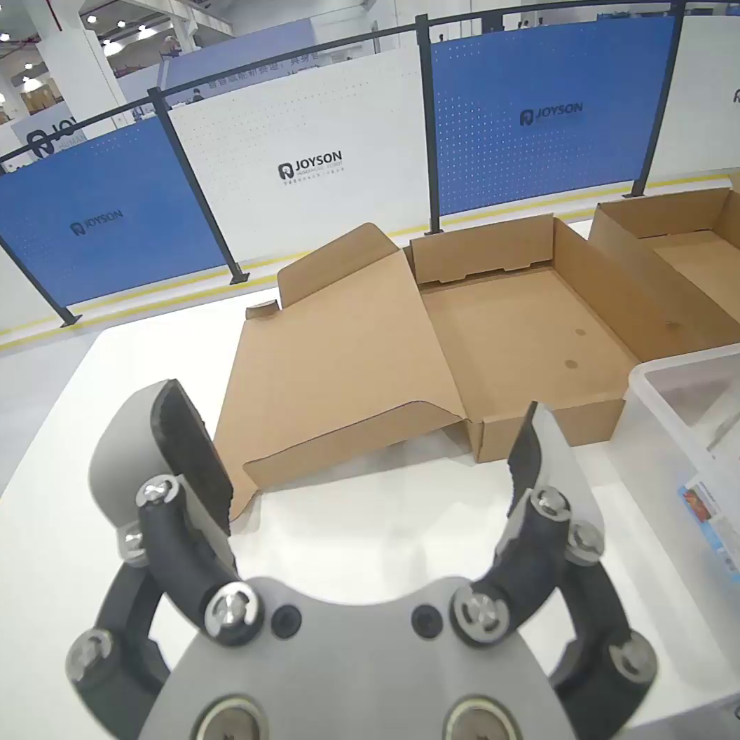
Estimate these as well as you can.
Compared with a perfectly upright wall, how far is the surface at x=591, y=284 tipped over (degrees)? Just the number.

4

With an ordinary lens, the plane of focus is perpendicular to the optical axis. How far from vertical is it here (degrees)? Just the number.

45

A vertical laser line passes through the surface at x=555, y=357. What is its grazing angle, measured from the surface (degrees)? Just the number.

90

